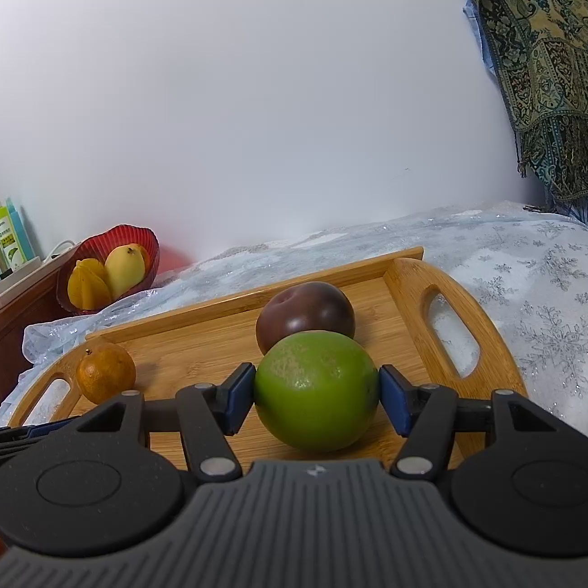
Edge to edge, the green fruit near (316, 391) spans 4.8 cm.
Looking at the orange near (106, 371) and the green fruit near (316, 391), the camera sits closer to the green fruit.
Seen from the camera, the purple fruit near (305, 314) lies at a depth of 19.9 cm.
